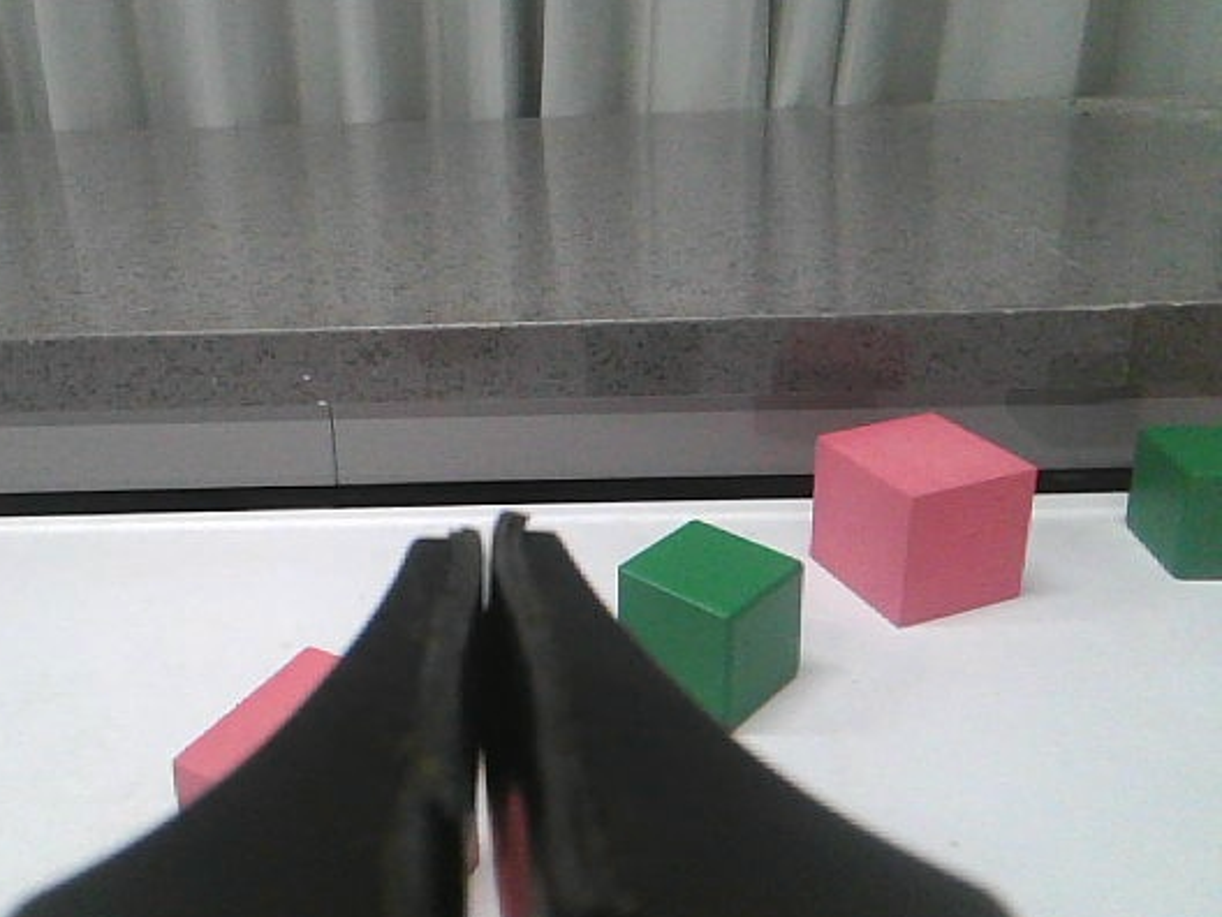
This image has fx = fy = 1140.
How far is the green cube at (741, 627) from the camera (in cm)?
40.8
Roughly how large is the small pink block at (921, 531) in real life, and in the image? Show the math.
Actual size ~ 8.9 cm
Edges: (917, 622), (928, 414)
Size in the image = sqrt((928 - 917)**2 + (622 - 414)**2) = 208 px
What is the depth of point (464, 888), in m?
0.09
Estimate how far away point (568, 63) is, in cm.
106.3
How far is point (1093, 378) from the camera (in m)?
0.52
